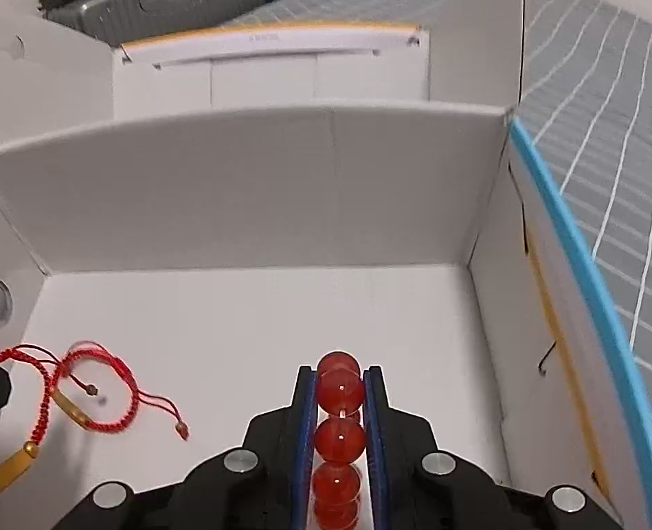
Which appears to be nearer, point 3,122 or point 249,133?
point 249,133

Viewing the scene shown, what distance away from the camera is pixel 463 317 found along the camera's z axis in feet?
0.830

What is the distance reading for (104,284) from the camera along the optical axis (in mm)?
281

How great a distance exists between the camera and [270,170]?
0.735 feet

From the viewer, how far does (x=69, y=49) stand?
304 millimetres

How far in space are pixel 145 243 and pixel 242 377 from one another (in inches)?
4.43

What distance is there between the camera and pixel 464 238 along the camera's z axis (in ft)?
0.850

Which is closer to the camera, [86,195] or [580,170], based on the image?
[86,195]

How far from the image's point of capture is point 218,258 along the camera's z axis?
0.277 metres

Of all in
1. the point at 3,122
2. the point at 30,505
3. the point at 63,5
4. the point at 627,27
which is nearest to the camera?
the point at 30,505

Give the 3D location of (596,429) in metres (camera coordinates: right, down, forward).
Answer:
(0.093, 0.057, 0.116)

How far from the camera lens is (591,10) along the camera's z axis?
2.322 feet

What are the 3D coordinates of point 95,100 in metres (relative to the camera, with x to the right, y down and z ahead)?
(-0.239, -0.171, 0.367)

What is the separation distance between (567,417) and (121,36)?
31.42 inches

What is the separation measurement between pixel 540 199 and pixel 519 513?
0.137m

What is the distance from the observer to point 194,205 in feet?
0.794

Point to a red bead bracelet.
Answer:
(338, 437)

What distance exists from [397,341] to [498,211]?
0.095 metres
